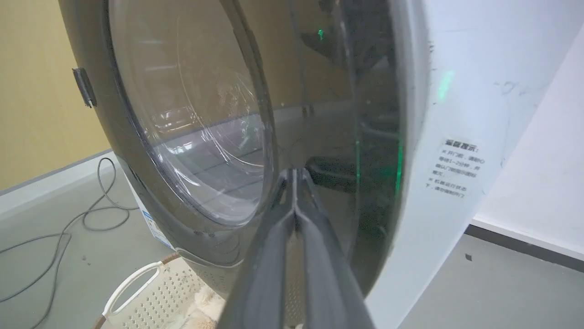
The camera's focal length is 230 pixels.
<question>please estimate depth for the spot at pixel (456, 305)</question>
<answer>54.4 centimeters</answer>
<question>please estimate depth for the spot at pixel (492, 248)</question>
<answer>69.7 centimeters</answer>
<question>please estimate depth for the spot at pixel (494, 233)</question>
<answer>69.1 centimeters</answer>
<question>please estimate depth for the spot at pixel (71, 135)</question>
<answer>85.3 centimeters</answer>
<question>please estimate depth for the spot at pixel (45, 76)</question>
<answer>72.3 centimeters</answer>
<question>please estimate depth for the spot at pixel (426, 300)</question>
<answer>55.3 centimeters</answer>
